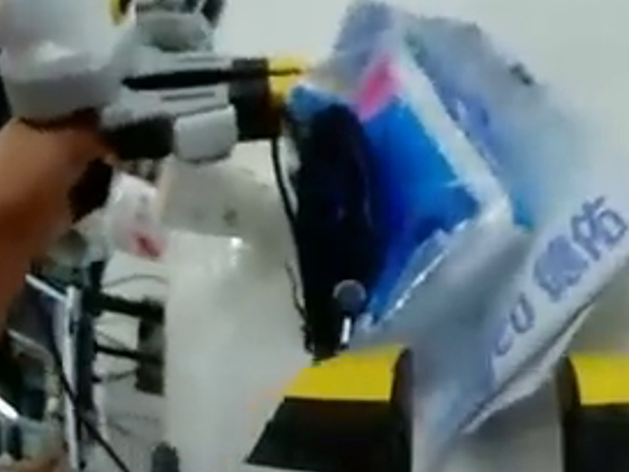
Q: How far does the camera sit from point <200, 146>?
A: around 22.6 cm
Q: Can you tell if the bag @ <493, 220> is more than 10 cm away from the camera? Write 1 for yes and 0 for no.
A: 1
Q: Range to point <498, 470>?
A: around 14.0 cm
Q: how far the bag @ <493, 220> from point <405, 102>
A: around 6.5 cm
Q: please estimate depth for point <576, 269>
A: around 10.8 cm
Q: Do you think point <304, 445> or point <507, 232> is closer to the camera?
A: point <304, 445>
